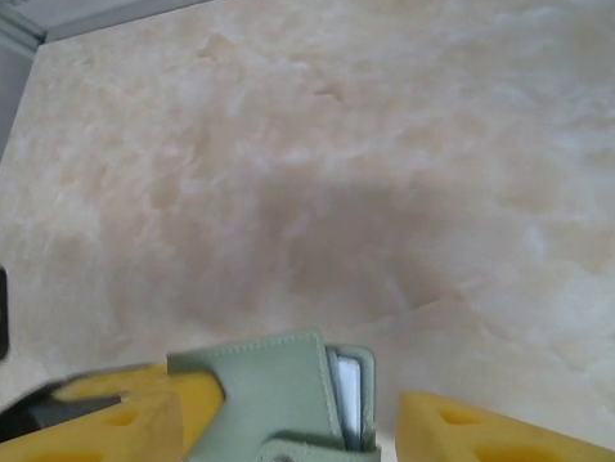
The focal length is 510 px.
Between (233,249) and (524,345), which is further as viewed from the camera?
(233,249)

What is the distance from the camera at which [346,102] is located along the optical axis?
37.4 centimetres

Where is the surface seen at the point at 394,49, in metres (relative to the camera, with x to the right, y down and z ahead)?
(0.062, -0.130, 0.363)

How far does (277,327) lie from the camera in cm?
35.6

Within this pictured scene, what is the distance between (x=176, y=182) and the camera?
0.45m

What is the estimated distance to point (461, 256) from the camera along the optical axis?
0.30 metres

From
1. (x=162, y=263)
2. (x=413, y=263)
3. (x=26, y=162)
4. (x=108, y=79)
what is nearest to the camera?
(x=413, y=263)

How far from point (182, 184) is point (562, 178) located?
30.2 centimetres

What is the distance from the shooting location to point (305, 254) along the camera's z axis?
35.9 centimetres

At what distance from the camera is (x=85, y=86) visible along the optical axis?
0.59m

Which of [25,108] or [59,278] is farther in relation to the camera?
[25,108]

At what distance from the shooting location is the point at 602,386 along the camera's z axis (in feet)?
0.81

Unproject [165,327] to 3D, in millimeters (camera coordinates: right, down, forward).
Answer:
(-118, 80, 414)

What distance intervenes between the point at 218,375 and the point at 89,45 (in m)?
0.54

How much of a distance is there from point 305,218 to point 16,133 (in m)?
0.50

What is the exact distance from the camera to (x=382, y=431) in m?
0.30

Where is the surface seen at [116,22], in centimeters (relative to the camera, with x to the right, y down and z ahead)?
(-22.7, -24.8, 58.6)

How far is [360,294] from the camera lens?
0.33 meters

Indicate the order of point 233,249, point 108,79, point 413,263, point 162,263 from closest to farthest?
point 413,263 < point 233,249 < point 162,263 < point 108,79

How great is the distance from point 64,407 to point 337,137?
25.5 cm

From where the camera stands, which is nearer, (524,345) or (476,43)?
(524,345)

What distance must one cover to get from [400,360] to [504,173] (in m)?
0.13

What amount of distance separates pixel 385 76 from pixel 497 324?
18.6 cm
